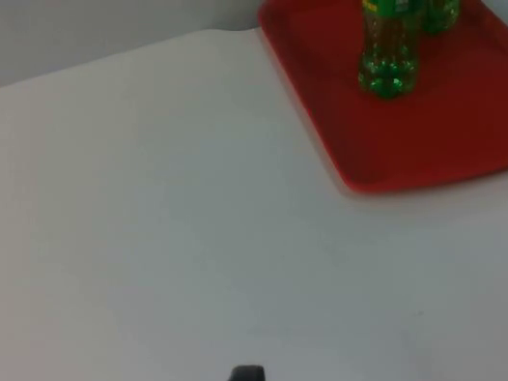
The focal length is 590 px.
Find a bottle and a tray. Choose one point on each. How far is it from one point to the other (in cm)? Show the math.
Bottle: pixel (391, 21), depth ~ 55.6 cm
Tray: pixel (488, 108), depth ~ 60.3 cm
Difference across the image ~ 12.8 cm
Depth difference = 60.3 - 55.6 = 4.7 cm
Straight-line distance = sqrt(difference across the image**2 + depth difference**2) = sqrt(12.8**2 + 4.7**2) = 13.6 cm
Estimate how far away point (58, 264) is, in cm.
51.5
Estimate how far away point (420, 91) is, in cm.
62.9
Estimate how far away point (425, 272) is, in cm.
48.4
